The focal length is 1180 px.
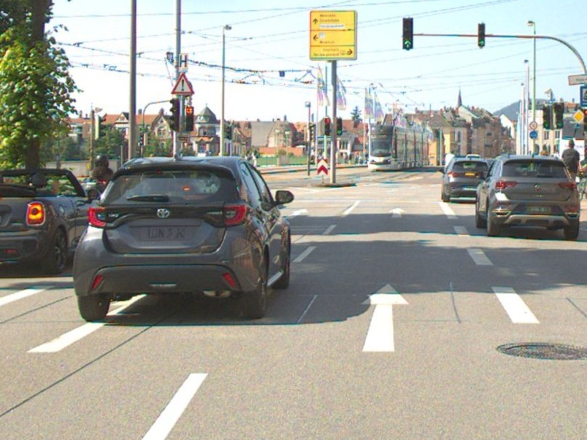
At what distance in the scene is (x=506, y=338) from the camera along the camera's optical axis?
9.62 metres

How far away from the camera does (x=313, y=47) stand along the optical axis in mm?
57015

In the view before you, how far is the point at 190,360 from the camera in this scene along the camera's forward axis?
877 centimetres

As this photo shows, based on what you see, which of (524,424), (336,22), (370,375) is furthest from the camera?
(336,22)

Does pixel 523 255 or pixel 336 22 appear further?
pixel 336 22

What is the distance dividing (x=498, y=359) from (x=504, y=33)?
36.1m

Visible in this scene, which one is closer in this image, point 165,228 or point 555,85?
point 165,228

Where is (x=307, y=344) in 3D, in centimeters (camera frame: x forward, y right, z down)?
(943, 12, 94)

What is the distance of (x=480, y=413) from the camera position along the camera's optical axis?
22.8ft

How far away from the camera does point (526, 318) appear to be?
10.9m

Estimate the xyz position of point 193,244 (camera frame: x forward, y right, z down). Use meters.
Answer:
(10.29, -0.85, 0.20)

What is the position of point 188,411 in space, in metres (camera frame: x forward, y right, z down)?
(7.03, -0.60, 1.06)

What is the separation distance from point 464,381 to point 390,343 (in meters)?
1.70

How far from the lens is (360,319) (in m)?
10.9

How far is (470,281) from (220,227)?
4.70 meters

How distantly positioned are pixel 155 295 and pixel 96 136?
3604 centimetres

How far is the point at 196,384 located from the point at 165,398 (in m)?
0.58

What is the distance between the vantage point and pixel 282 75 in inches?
2408

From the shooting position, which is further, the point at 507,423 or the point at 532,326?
the point at 532,326

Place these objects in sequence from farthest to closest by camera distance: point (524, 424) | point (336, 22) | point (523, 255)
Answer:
point (336, 22) → point (523, 255) → point (524, 424)

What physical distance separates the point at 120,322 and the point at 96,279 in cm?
79

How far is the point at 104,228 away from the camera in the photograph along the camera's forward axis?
410 inches

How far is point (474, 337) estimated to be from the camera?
383 inches
